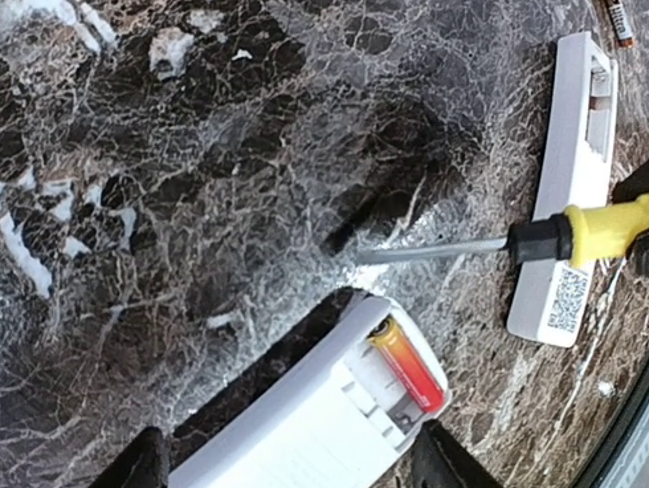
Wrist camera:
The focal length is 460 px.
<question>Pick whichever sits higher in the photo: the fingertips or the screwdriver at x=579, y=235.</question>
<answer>The screwdriver at x=579, y=235.</answer>
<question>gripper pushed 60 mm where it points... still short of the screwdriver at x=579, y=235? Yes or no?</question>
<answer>No.</answer>
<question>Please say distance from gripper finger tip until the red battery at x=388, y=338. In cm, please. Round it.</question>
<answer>6</answer>
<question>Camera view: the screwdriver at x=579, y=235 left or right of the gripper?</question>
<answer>right</answer>
